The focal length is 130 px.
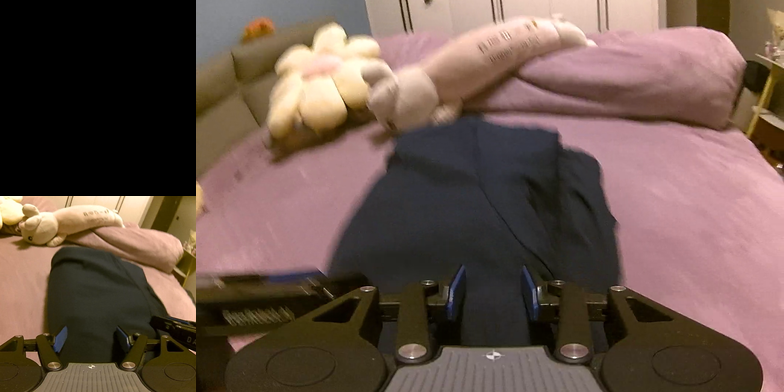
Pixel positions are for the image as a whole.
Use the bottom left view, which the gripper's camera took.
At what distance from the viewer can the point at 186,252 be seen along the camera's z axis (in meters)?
1.78

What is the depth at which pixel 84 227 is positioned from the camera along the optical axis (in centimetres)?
61.0

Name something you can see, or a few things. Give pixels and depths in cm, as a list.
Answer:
- dark navy garment [96,291]: 20.6 cm
- long pink plush toy [60,225]: 54.0 cm

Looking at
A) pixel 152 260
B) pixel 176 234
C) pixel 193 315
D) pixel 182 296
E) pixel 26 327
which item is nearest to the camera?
pixel 26 327

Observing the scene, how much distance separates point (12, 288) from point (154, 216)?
4.11 m

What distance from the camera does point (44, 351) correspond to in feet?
0.23

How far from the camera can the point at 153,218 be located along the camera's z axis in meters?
3.09

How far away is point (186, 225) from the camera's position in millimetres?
1950

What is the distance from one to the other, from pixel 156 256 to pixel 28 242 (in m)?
0.71

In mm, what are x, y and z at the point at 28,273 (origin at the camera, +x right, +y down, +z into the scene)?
(-228, -68, 370)

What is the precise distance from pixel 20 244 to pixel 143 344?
65.3cm

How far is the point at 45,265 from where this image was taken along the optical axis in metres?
0.43

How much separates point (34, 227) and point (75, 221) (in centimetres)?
20.6

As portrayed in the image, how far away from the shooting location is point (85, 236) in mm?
646

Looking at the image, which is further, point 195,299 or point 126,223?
point 195,299

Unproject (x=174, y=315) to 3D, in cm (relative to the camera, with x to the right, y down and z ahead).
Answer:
(30.9, 8.4, 43.7)

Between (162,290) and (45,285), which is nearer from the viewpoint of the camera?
(45,285)

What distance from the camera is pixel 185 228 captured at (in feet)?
6.56
